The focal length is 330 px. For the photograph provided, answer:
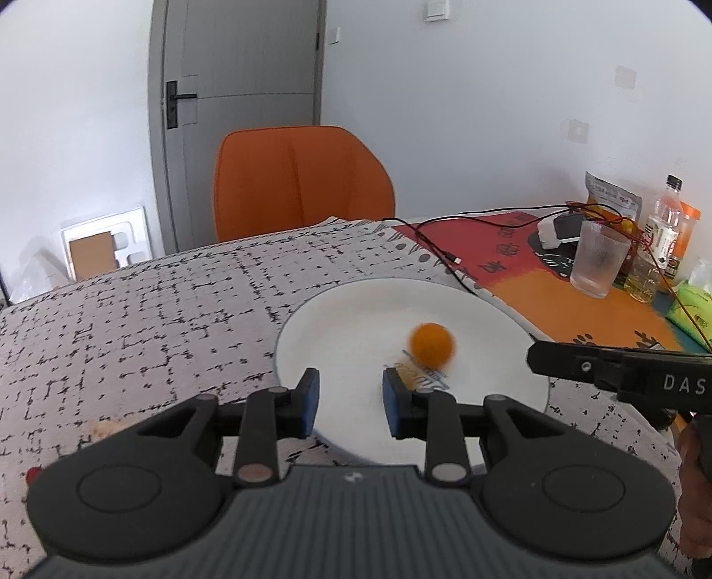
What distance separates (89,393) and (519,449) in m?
0.294

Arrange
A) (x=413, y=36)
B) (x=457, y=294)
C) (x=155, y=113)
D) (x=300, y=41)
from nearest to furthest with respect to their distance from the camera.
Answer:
(x=457, y=294), (x=413, y=36), (x=155, y=113), (x=300, y=41)

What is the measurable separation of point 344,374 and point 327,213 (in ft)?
2.051

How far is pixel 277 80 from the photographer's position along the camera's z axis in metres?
1.358

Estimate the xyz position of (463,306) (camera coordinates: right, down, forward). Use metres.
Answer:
(0.103, 0.008, 0.298)

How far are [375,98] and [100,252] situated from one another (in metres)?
1.422

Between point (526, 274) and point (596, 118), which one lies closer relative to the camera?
point (526, 274)

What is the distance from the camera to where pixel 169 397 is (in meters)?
0.220

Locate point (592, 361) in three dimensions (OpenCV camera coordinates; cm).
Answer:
(10.9, 2.9, 12.0)

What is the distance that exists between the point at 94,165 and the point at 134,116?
0.294 meters

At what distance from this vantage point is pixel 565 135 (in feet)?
2.016

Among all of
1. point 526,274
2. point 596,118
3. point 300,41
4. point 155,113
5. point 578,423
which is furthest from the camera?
point 300,41

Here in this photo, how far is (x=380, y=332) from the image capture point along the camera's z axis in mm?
293

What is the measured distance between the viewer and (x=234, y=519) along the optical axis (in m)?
0.044

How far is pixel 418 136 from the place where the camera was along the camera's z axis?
105.8 centimetres

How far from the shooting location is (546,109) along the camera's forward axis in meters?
0.633

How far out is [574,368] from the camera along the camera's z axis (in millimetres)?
128

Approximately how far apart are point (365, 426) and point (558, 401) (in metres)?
0.170

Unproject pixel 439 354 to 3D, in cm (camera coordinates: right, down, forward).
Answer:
(6.7, 4.4, 24.9)

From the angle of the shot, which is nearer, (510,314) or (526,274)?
(510,314)

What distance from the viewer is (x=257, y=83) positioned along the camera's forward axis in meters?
1.316

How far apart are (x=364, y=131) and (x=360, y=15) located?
576 millimetres

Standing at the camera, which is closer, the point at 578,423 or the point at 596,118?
the point at 578,423
